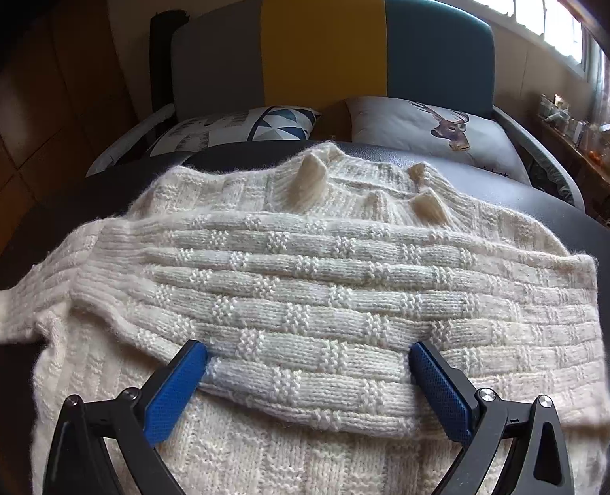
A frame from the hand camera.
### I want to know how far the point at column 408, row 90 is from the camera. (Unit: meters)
about 0.574 meters

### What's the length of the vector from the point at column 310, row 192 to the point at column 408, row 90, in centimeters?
about 67.2 centimeters

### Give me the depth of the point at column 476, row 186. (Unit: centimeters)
about 20.6 centimeters

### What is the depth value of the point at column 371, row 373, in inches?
about 3.7 inches

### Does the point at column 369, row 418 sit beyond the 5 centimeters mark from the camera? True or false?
true

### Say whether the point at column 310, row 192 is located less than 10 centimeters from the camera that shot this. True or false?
false

